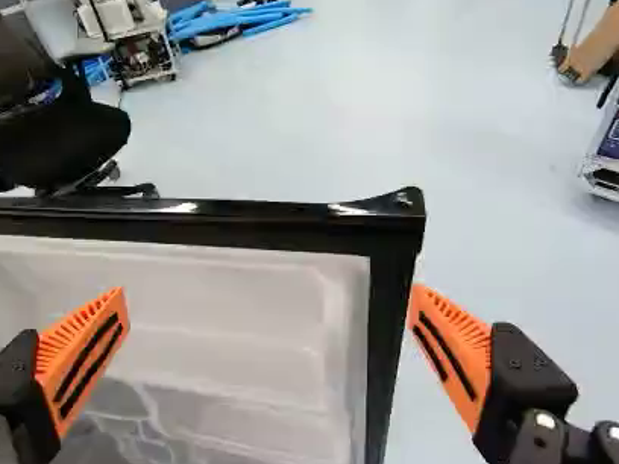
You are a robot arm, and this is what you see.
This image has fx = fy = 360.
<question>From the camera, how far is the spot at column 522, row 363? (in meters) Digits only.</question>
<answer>0.13</answer>
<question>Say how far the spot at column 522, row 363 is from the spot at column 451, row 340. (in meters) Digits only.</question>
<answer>0.03</answer>
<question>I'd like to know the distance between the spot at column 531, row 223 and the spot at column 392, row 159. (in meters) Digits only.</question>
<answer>0.60</answer>
